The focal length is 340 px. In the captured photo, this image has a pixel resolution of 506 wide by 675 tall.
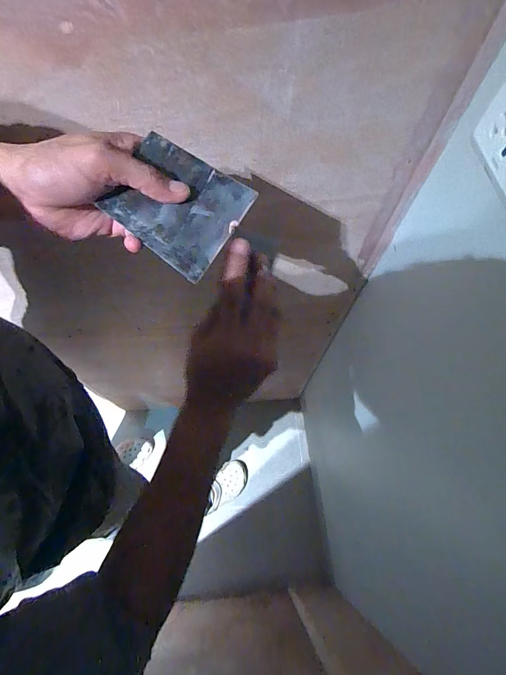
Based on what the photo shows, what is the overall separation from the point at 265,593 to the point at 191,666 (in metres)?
0.430

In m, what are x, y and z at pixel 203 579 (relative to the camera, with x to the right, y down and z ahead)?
(-0.165, 0.803, 1.120)

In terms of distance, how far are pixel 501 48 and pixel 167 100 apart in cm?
31.9

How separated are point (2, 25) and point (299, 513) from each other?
1326mm

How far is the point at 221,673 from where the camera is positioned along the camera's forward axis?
619mm

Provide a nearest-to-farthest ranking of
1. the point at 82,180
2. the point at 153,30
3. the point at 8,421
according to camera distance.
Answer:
the point at 82,180, the point at 153,30, the point at 8,421

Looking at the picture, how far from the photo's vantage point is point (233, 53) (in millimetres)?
301

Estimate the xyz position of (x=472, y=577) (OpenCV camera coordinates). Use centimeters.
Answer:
(49.3, 54.0, 76.1)

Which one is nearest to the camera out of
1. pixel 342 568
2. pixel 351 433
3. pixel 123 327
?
pixel 123 327

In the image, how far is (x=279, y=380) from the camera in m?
1.169

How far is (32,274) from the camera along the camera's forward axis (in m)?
0.575

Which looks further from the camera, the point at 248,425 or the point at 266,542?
the point at 248,425

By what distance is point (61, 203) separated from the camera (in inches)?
10.08

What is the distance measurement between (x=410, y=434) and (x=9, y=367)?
1209 millimetres

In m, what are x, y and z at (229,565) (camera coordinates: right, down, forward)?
(-0.079, 0.768, 1.140)

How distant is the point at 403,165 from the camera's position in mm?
418

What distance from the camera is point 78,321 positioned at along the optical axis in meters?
0.703

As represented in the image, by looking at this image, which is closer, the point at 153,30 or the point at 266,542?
the point at 153,30

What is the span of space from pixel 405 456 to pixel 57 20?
1305 mm

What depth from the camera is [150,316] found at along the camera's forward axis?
0.711 metres

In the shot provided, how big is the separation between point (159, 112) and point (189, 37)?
7.3 centimetres

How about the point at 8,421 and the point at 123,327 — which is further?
the point at 123,327

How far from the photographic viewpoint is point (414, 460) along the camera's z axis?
3.778 ft
